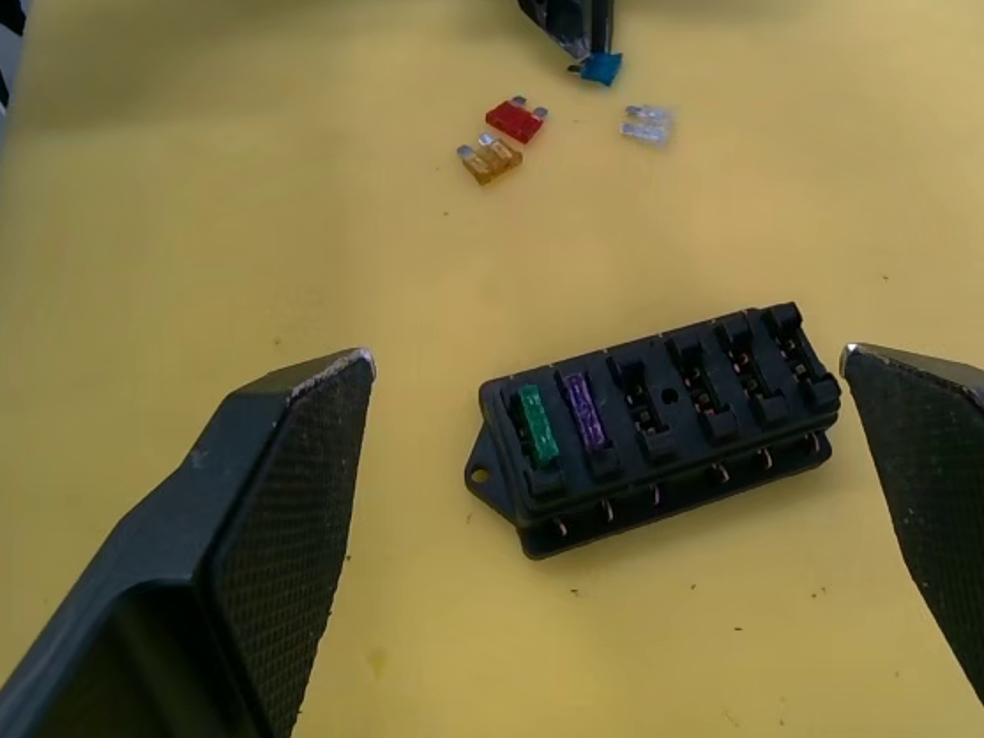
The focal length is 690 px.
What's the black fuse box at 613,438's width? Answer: 4.7 centimetres
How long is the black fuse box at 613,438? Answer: 10.2 centimetres
